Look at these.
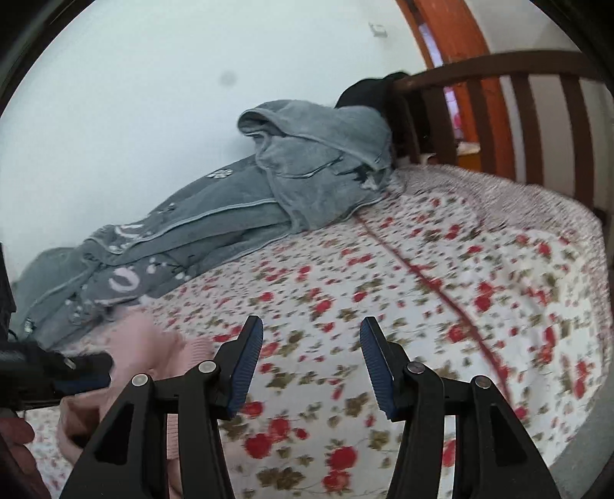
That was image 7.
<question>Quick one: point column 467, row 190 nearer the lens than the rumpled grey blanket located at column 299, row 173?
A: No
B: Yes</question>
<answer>B</answer>
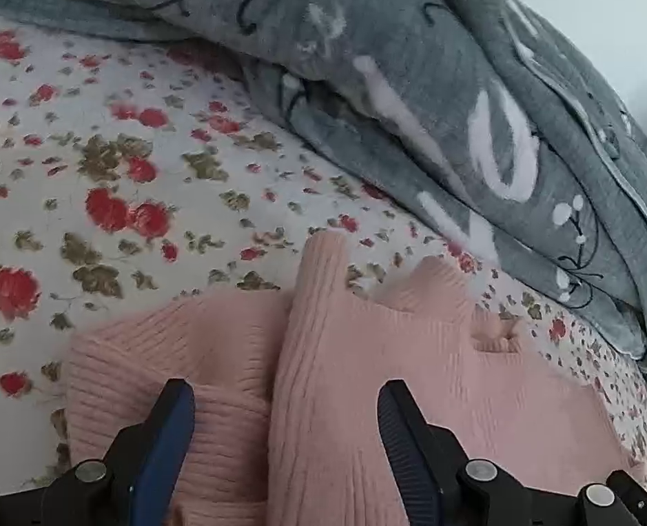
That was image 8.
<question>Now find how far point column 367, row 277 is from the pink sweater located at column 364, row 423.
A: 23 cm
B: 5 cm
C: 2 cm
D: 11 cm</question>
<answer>D</answer>
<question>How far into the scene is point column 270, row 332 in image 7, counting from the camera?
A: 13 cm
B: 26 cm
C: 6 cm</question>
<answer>B</answer>
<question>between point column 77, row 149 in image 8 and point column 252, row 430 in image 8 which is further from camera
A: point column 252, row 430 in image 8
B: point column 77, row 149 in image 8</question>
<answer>B</answer>
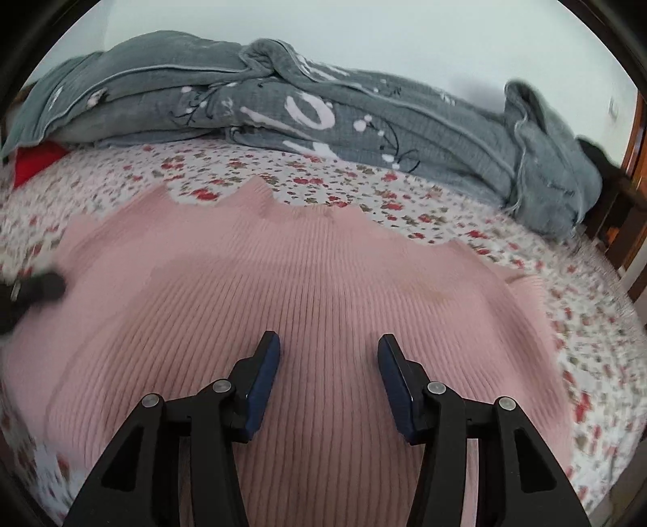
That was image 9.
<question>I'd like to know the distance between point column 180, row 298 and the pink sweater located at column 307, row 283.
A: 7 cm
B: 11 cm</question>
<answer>A</answer>
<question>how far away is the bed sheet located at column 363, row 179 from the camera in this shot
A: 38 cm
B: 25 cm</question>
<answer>A</answer>
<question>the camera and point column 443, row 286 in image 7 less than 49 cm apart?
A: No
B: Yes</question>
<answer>B</answer>
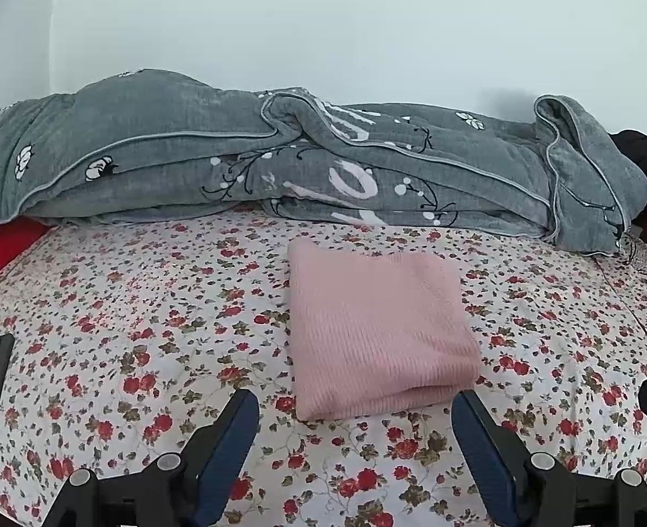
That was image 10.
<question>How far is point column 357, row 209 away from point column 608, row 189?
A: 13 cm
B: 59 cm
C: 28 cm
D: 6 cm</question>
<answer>B</answer>
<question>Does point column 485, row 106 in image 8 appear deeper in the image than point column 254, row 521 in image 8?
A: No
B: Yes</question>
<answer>B</answer>
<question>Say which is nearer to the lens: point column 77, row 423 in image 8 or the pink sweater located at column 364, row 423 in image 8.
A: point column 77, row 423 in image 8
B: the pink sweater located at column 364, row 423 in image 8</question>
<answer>A</answer>
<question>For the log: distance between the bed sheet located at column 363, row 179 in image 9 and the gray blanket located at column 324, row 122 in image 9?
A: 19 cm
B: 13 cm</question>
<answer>B</answer>
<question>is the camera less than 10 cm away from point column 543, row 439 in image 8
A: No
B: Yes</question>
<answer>A</answer>
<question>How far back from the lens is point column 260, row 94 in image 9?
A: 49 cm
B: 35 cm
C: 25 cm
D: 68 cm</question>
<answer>B</answer>
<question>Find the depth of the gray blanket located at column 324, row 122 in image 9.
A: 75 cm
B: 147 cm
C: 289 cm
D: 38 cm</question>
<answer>D</answer>
